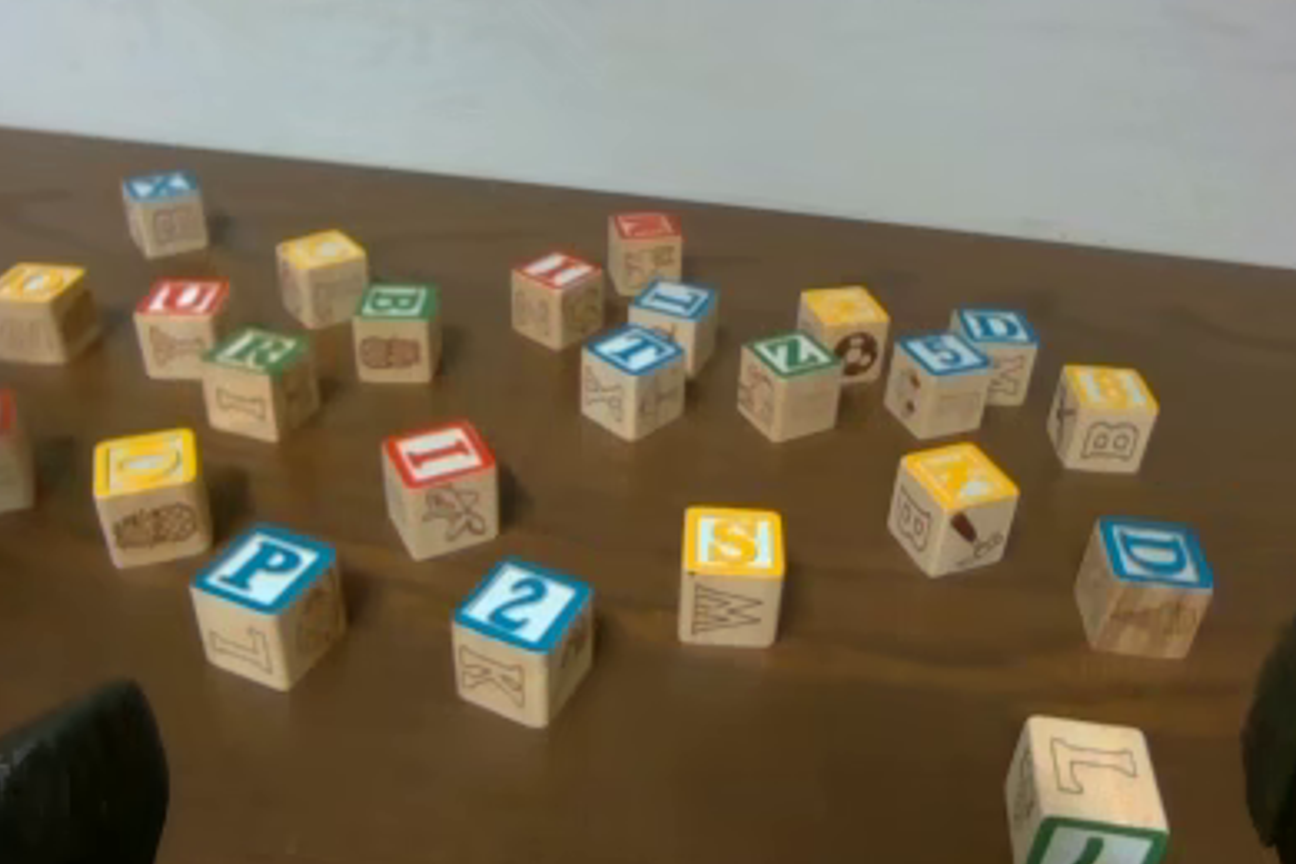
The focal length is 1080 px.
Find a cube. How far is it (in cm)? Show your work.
Location: (1081, 785)
Edge pixels: (1008, 802), (1163, 821)
Span in pixels = √((1163 - 1008)² + (821 - 802)²) = 156 px
True span ≈ 3.6 cm
Distance = focal length × true span / span in pixels = 1080 × 3.6 / 156 = 24.9 cm
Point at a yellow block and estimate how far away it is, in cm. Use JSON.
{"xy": [144, 460], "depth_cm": 34.0}
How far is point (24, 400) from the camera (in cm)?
41.5
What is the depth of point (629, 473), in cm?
39.9
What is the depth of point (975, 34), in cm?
55.6
